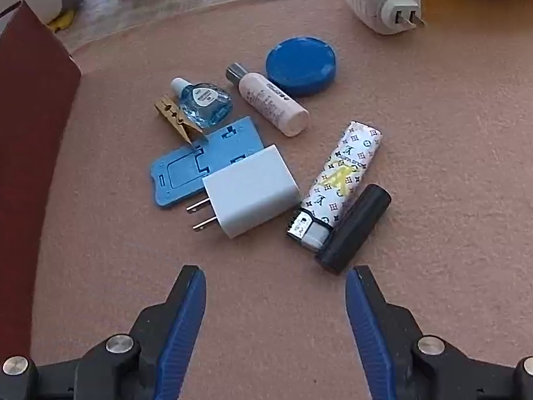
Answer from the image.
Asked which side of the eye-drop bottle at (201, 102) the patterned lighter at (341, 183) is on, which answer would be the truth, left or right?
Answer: right
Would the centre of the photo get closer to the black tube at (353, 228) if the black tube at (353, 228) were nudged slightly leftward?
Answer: yes
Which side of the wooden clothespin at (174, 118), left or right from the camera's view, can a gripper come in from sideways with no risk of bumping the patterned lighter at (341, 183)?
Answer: left
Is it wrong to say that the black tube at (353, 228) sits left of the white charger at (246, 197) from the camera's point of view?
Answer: yes
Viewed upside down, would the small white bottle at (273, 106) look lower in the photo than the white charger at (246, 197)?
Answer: yes
